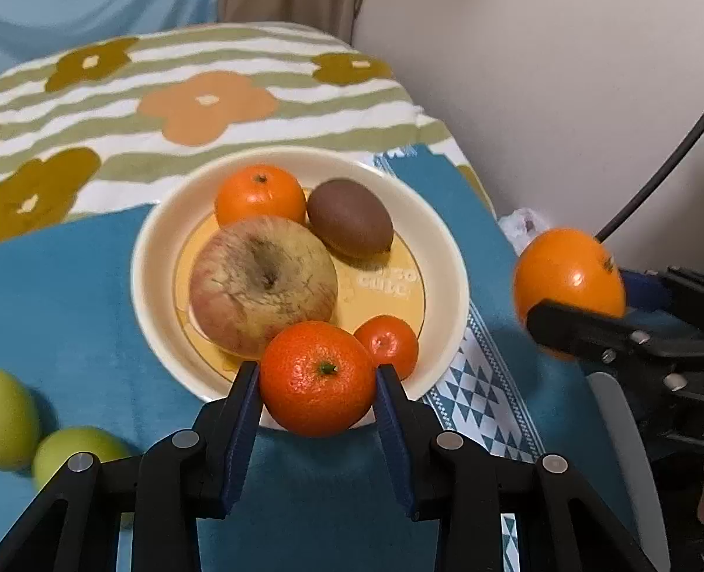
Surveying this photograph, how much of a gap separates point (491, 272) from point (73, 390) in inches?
11.89

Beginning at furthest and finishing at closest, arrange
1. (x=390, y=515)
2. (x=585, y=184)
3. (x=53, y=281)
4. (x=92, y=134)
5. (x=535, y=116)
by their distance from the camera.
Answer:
(x=535, y=116) → (x=585, y=184) → (x=92, y=134) → (x=53, y=281) → (x=390, y=515)

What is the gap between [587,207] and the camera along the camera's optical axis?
25.07 inches

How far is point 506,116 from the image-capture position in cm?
75.0

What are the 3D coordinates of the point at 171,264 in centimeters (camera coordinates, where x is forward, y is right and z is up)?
(20.4, -11.2, 1.3)

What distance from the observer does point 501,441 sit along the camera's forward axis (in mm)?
202

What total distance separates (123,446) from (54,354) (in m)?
0.09

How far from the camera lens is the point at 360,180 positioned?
0.26m

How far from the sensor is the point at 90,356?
0.17 meters

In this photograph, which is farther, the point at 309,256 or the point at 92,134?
the point at 92,134

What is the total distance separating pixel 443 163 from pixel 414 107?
47.0 centimetres

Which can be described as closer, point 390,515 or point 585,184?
point 390,515

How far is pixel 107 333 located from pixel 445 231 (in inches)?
9.04

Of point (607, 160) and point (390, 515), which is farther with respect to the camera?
point (607, 160)

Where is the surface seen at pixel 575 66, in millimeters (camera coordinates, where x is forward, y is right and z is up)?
(537, 478, 447)

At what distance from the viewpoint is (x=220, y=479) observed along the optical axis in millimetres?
65

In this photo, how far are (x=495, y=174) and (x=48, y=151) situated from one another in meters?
1.02

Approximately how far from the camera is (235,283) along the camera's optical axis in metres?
0.15

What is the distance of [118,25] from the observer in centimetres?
86.2

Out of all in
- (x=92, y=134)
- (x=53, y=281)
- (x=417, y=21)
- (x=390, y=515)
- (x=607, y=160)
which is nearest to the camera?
(x=390, y=515)

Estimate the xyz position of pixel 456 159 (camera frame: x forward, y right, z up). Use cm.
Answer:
(64.0, 20.3, 23.9)

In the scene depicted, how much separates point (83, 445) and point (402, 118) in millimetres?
739

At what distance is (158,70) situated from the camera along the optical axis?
25.93 inches
